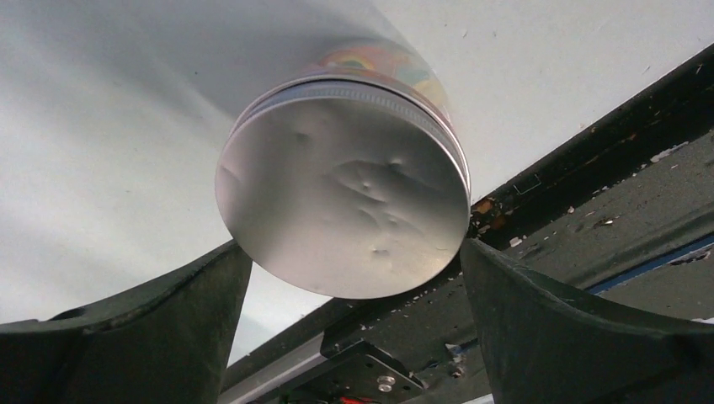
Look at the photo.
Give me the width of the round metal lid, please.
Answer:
78 millimeters
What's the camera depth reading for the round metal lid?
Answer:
109 millimeters
